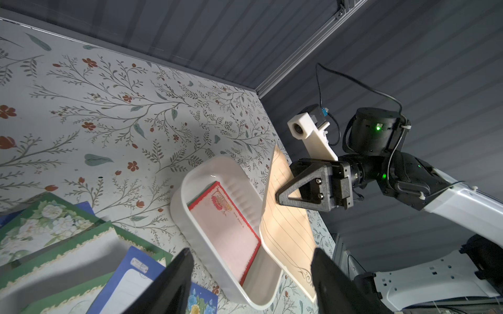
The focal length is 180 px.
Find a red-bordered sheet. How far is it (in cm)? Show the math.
Position in the image: (225, 230)
Edges: (202, 194), (251, 263)
Apparent size = √((251 - 202)² + (263 - 194)²) = 85 px
Physical size ≈ 16.8 cm
Depth = focal length · physical size / apparent size = 180 · 16.8 / 85 = 35.6 cm
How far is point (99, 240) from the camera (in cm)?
21.2
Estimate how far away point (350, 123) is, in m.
0.300
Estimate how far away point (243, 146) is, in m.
0.548
